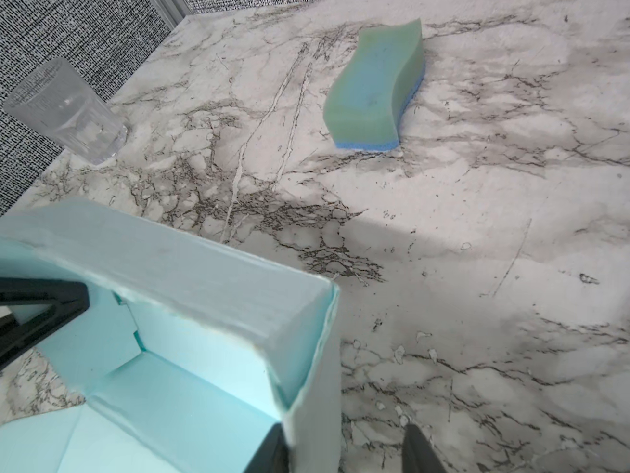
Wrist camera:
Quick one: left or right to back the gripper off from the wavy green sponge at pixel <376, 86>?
left
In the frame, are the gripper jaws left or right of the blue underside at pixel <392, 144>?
left
